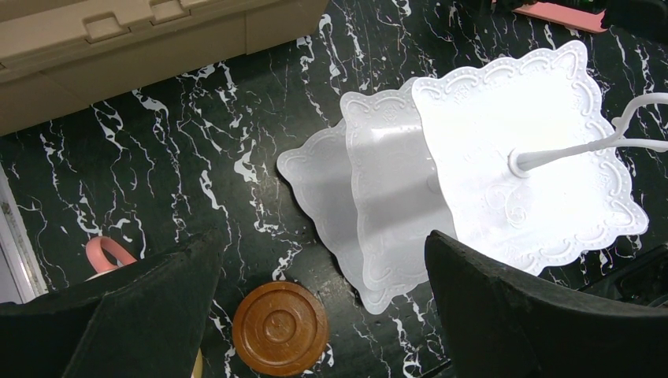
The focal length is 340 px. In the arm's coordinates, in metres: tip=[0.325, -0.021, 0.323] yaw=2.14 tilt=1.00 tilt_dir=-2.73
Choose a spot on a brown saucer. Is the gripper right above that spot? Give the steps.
Brown saucer: at (279, 326)
Going straight down, the gripper lands at: (270, 228)
Offset right in the image ≈ 0.011 m
Offset up in the image ≈ -0.117 m
Image right, in the arm's axes = (cos(yaw), sin(yaw)) = (cos(2.14), sin(2.14)) = (-0.539, 0.842)
Image up, in the arm's axes = (-sin(yaw), cos(yaw)) = (-0.842, -0.539)
Move = offset right · image right + offset up · image up = 0.011 · (-0.539, 0.842) + (-0.117) · (-0.842, -0.539) = (0.093, 0.072) m
Target = tip + move = (0.325, -0.021) + (0.093, 0.072) = (0.418, 0.051) m
Distance to move = √(0.093² + 0.072²) = 0.118 m
Lined up (within 0.02 m)? 0.118 ≥ 0.02, so no
